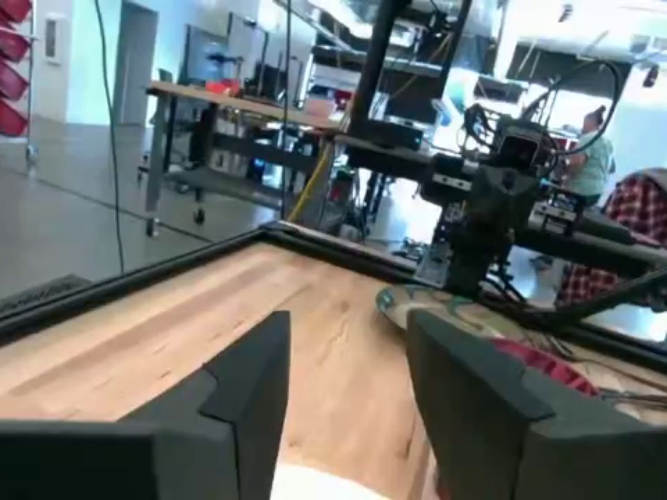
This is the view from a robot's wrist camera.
**Which one is less deep in the scene, pixel column 306, row 354 or pixel column 220, row 96?**
pixel column 306, row 354

**How far away does pixel column 303, row 352 sit from the point where this was shot? I need it in mm.**
495

**Pixel column 149, row 188: how much farther than pixel column 266, row 467? I need it in mm.**
3086

